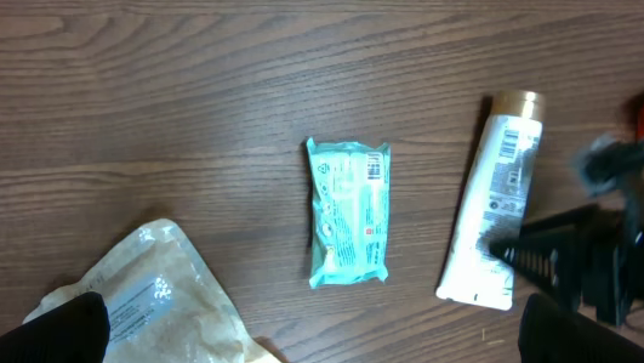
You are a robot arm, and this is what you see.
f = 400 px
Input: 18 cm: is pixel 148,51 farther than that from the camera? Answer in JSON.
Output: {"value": true}
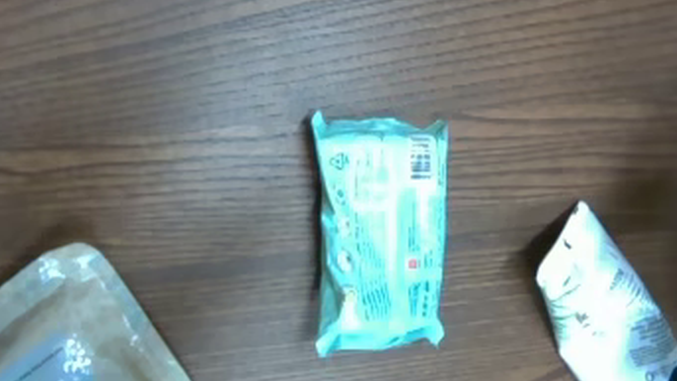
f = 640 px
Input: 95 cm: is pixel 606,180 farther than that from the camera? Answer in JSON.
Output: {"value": false}
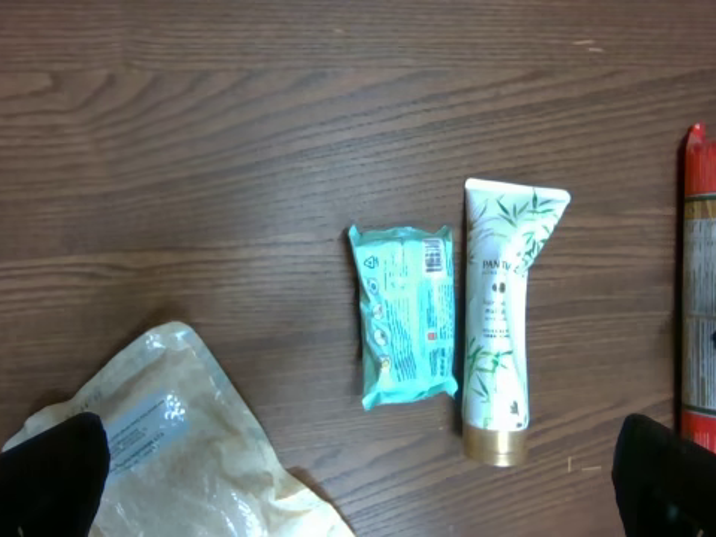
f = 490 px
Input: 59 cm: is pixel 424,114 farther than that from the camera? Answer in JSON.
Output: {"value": false}
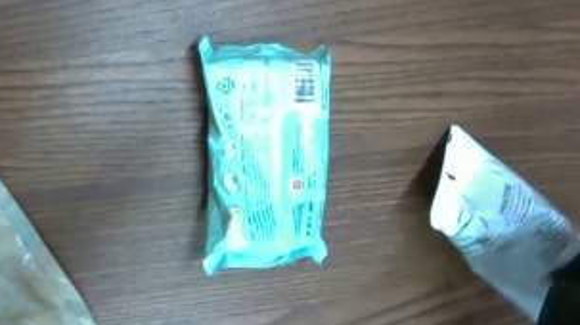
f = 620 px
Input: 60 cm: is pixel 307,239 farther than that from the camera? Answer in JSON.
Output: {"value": false}
